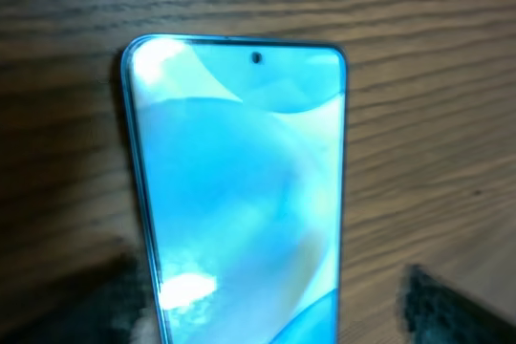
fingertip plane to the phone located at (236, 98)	22 millimetres
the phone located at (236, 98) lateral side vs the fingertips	Left
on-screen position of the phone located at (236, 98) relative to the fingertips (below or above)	Above
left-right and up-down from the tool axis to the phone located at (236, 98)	Left by 10 millimetres, up by 51 millimetres
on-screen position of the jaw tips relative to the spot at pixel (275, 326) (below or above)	Above
